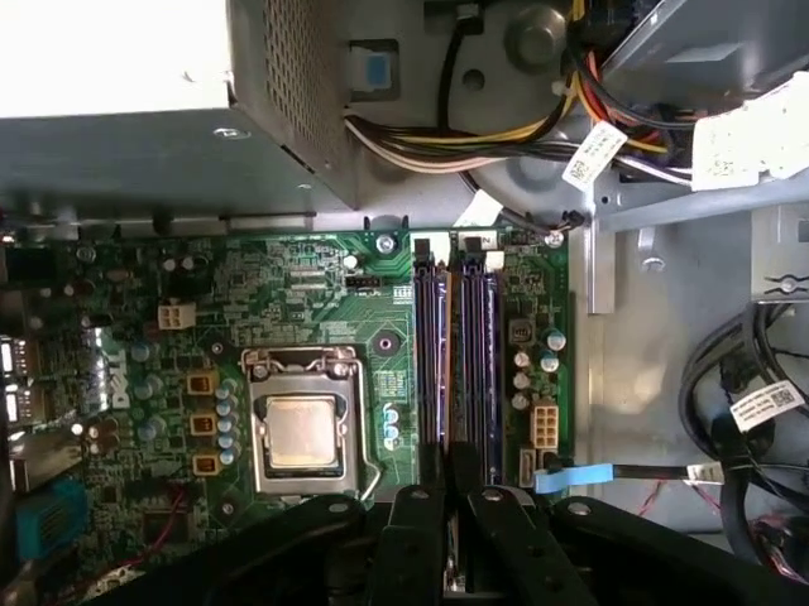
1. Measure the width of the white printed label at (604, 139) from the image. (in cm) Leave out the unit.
1.3
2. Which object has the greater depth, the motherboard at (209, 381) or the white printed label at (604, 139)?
motherboard
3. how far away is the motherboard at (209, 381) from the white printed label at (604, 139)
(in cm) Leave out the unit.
18.7
